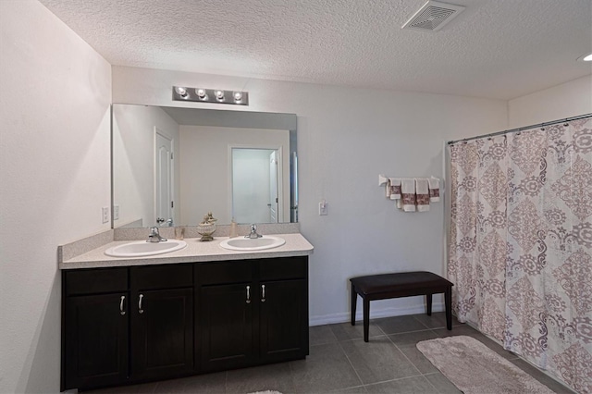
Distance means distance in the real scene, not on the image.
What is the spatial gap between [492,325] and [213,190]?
8.99 ft

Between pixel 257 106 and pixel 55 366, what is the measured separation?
2.34m

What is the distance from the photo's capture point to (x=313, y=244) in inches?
102

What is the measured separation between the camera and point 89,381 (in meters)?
1.68

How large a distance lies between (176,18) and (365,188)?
207cm

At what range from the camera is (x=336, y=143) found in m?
2.61

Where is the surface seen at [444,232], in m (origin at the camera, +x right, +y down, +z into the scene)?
(1.63, 0.39, 2.87)

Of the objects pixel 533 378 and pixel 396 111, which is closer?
pixel 533 378

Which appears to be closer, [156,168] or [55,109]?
[55,109]

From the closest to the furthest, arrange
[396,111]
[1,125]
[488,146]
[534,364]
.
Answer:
1. [1,125]
2. [534,364]
3. [488,146]
4. [396,111]

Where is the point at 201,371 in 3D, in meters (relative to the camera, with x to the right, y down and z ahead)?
(-0.66, 1.22, 1.82)

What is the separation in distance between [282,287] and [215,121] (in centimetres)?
154

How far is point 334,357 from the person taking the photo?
208cm

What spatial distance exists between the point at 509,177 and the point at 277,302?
2.10m

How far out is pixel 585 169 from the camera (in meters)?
1.65

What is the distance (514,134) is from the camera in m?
2.08

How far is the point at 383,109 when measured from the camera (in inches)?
107

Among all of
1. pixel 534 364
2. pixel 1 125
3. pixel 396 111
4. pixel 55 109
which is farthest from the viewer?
pixel 396 111

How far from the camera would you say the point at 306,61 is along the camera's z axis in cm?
212

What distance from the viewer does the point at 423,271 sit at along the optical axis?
276 centimetres

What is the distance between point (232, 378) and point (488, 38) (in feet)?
9.69

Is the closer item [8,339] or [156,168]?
[8,339]

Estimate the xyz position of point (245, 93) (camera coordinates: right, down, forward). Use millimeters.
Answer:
(-462, -945, 2393)
